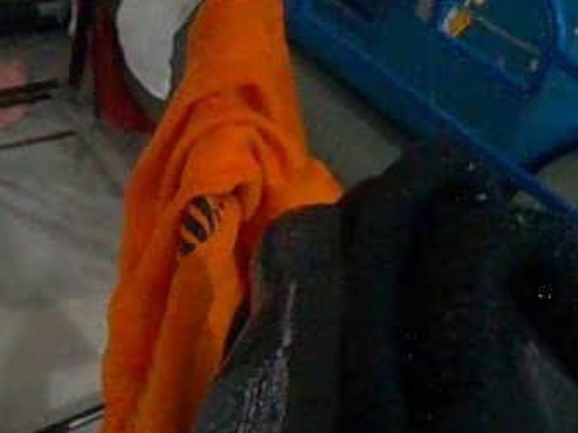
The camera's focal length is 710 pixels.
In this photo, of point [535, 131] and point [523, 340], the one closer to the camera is point [523, 340].
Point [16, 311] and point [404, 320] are one hundred four centimetres apart.
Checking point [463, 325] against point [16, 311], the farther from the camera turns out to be point [16, 311].
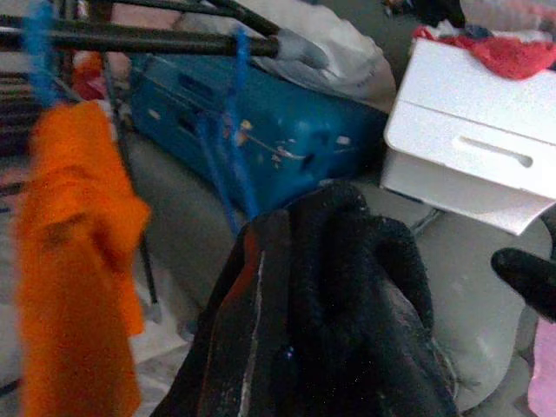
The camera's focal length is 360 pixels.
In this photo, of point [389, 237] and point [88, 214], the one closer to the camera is point [389, 237].
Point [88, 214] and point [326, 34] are sixty-two centimetres apart.
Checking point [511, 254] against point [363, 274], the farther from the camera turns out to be point [511, 254].
